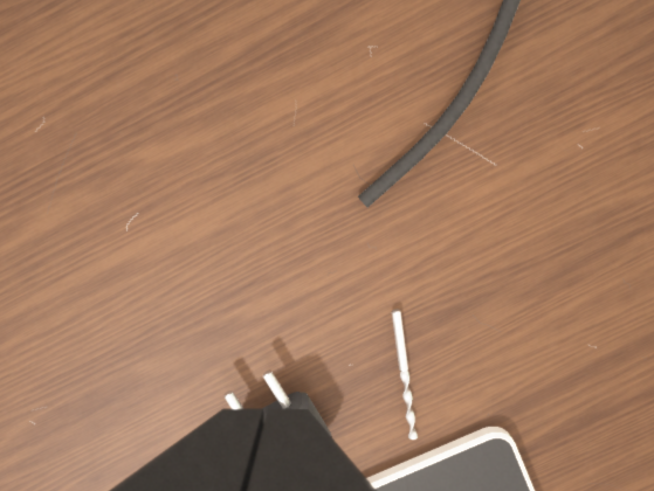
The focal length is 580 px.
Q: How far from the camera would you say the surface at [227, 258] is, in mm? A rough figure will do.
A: The camera is 245 mm from the surface at [227, 258].
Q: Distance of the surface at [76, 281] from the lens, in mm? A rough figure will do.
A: Somewhere near 244 mm.
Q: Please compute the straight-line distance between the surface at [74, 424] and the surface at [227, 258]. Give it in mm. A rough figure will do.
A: I'd say 104 mm.
